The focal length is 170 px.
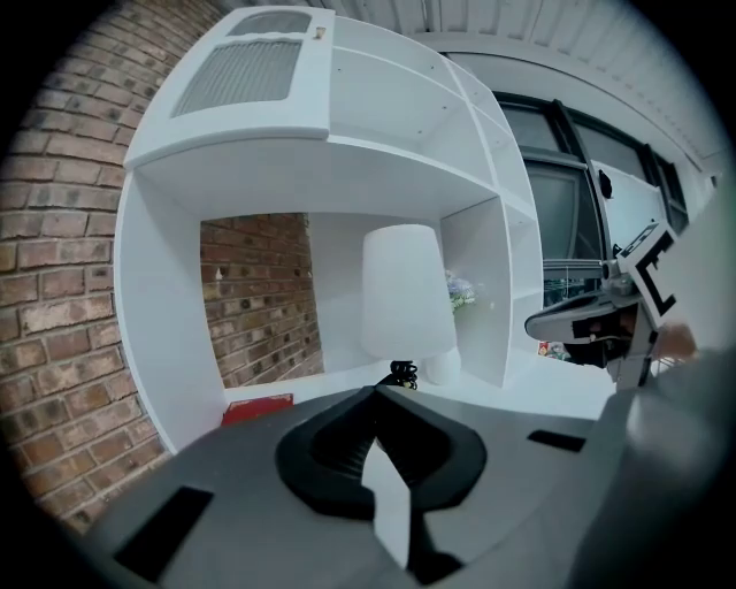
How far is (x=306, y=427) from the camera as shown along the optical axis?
0.059 m

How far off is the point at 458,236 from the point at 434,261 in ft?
1.106

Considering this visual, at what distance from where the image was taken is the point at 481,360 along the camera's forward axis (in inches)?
17.06

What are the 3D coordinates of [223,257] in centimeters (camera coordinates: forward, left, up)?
(44.7, 46.9, 12.8)

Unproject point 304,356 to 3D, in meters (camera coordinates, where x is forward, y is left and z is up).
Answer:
(0.816, 0.338, -0.296)

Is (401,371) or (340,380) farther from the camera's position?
(340,380)

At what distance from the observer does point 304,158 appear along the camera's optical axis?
0.205 metres

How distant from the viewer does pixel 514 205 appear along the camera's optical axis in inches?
13.94

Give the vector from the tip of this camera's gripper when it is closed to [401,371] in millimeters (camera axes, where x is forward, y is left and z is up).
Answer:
(160, -42, -68)

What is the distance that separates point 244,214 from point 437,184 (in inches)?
17.34

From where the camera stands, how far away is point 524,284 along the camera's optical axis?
0.499 m

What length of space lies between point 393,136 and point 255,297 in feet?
2.442

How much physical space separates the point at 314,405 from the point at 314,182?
1.106 feet

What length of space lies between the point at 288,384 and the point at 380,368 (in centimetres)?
25.2

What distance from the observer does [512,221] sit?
0.461m

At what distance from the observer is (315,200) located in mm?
345

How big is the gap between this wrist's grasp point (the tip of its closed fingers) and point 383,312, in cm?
10.8

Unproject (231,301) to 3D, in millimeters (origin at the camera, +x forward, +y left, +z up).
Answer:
(475, 453, -15)

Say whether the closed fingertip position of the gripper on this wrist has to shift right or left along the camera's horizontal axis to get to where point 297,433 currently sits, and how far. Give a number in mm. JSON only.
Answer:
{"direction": "left", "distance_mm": 37}

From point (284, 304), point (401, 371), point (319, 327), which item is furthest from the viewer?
point (319, 327)

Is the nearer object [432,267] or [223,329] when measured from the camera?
[432,267]

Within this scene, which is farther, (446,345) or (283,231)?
(283,231)

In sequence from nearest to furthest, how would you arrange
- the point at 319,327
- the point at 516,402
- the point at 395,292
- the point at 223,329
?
the point at 395,292 < the point at 516,402 < the point at 223,329 < the point at 319,327

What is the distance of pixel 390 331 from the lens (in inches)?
8.14

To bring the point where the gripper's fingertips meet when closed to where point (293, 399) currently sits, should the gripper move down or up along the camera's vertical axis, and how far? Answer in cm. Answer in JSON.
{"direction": "down", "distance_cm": 20.9}

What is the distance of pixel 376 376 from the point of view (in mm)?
469

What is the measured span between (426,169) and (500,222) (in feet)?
0.775
